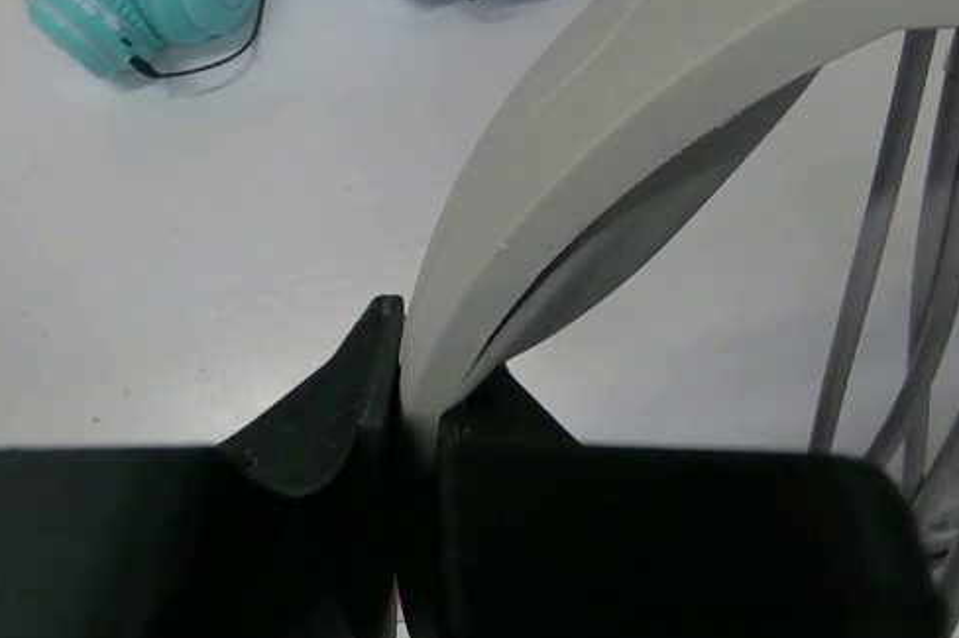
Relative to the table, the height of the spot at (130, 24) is 2.2 inches.
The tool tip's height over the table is 12.9 inches.
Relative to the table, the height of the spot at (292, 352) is 0.0 inches.
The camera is 18.7 inches above the table.
